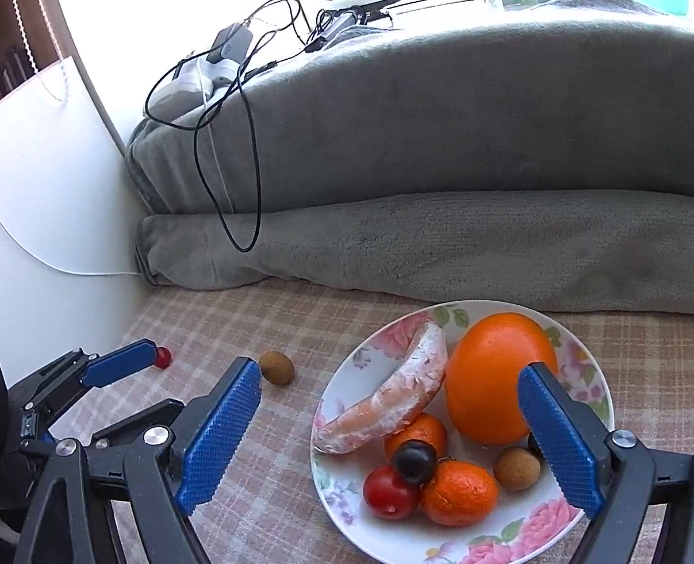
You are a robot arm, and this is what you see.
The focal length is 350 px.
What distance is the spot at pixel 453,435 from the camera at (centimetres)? 19.8
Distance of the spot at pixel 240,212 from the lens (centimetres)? 41.4
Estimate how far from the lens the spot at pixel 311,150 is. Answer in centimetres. 29.8
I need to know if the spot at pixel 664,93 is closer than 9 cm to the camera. no
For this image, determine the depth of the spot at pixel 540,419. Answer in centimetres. 8.6
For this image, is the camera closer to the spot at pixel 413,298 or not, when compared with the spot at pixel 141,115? yes
